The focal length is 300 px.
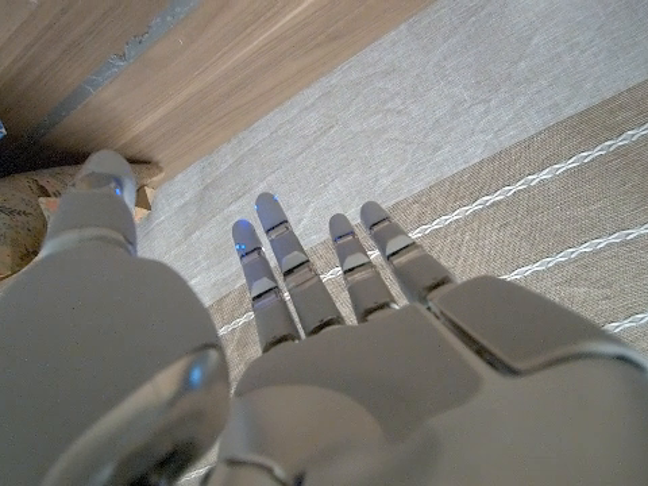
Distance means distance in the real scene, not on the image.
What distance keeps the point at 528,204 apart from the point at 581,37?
0.657 ft

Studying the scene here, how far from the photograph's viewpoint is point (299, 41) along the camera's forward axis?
1.281 feet

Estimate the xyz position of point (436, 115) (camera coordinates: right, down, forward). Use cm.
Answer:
(16.3, -17.3, 47.3)

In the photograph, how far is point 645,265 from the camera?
1.434 ft

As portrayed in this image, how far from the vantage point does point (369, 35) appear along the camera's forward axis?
46.0 cm

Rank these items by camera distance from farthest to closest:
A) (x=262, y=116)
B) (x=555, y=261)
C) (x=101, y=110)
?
(x=262, y=116), (x=555, y=261), (x=101, y=110)

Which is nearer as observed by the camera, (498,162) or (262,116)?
(498,162)

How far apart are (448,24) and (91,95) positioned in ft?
1.558

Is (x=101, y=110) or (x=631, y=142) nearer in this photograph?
(x=101, y=110)

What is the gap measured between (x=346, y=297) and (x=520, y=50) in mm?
403

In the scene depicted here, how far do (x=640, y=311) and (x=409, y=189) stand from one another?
0.324 metres

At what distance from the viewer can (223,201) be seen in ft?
1.793

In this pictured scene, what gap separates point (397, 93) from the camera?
1.581ft

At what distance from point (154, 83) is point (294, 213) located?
0.271 meters

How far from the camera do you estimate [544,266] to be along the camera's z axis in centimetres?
45.9

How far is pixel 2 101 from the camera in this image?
0.240 meters

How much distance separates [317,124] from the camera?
0.507 meters

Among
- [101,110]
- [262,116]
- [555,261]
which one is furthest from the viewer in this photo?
[262,116]

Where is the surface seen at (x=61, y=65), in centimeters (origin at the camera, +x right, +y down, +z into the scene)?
(-23.1, -14.3, 24.3)

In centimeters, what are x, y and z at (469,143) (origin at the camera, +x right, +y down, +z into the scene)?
(20.6, -13.1, 46.7)

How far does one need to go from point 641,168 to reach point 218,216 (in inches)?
24.05

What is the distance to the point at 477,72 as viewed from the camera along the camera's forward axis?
460 millimetres

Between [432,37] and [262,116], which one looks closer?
[432,37]
